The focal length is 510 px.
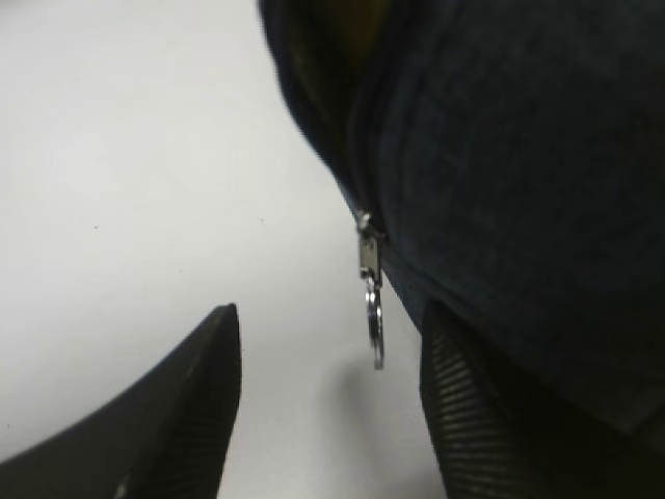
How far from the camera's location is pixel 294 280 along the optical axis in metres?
0.20

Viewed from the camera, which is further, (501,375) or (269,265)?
(269,265)

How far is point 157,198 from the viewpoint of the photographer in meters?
0.24

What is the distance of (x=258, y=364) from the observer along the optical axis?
0.614ft

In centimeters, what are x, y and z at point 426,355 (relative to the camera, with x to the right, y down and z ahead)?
(2.0, 2.7, 11.2)

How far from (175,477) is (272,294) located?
0.13 metres

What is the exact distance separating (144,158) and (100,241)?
0.159 feet

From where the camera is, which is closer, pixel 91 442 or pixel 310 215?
pixel 91 442

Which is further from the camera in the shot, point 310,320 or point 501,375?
point 310,320

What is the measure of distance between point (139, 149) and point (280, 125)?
7.2cm

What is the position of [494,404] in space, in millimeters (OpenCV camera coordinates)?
(24, 26, 77)

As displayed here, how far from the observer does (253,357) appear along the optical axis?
18.9 centimetres

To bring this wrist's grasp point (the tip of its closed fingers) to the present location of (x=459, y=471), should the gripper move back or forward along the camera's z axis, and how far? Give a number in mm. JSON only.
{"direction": "back", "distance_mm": 28}

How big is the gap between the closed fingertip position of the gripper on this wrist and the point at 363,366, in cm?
6.5

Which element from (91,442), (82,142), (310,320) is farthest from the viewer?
(82,142)

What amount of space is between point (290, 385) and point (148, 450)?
119mm

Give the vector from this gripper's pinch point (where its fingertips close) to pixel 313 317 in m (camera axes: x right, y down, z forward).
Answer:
(-0.007, 0.008, 0.072)

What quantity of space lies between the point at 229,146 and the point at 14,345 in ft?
0.41

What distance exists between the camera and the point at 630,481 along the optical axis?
0.187 ft

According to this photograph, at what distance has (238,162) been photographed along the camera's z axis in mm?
243

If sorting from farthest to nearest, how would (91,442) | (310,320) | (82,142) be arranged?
1. (82,142)
2. (310,320)
3. (91,442)

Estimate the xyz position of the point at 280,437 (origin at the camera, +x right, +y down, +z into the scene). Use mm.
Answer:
(-18, 69, 172)

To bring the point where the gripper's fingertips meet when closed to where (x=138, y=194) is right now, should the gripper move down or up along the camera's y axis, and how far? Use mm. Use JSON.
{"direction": "up", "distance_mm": 42}

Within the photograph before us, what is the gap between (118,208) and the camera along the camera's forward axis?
0.780ft

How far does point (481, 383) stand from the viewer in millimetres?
83

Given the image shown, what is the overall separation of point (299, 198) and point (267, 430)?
0.320 feet

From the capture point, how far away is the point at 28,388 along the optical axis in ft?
0.64
